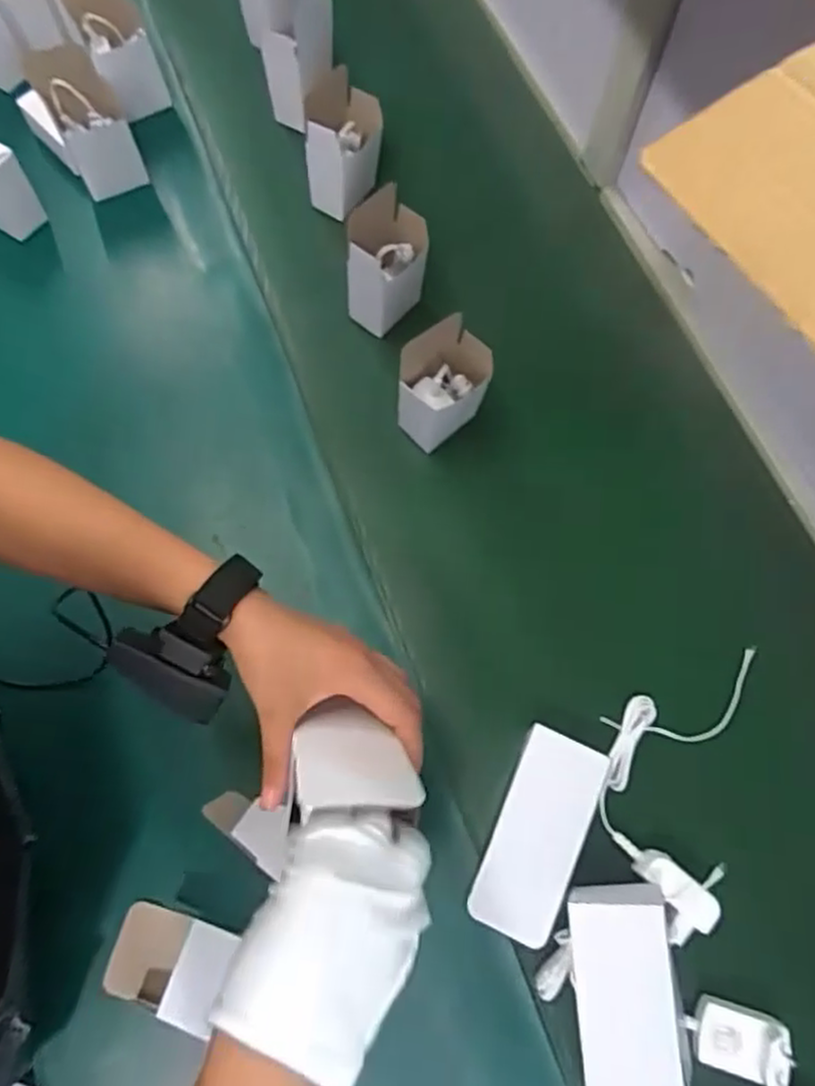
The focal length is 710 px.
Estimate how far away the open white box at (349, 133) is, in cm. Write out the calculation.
Opposite edges: (342, 65), (342, 222)
Actual size: about 16.6 cm
Size in the image = 222 - 65 = 157 px
Distance from the camera = focal length * actual size / size in the image = 710 * 16.6 / 157 = 75.1 cm
